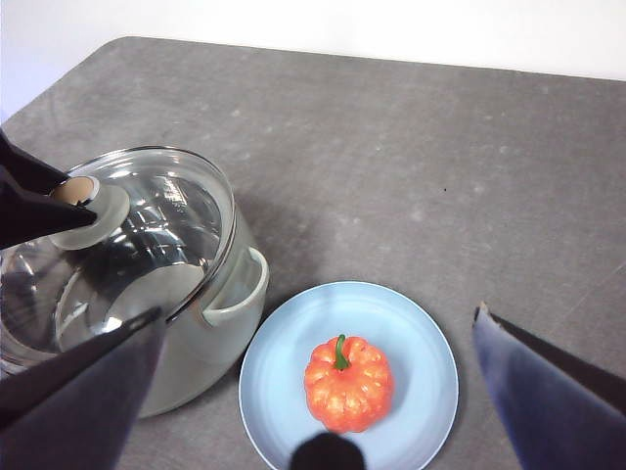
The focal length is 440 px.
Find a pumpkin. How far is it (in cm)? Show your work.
Position in the image: (347, 384)
Edges: (346, 337), (351, 430)
Span in the image = √((351 − 346)² + (430 − 337)²) = 93 px
Real span ≈ 7.6 cm
Distance from the camera = focal length × real span ÷ span in the image = 440 × 7.6 ÷ 93 = 36.0 cm
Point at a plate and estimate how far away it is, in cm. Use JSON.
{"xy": [421, 343], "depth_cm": 43.2}
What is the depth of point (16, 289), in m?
0.405
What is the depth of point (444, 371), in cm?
40.7
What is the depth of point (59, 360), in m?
0.093
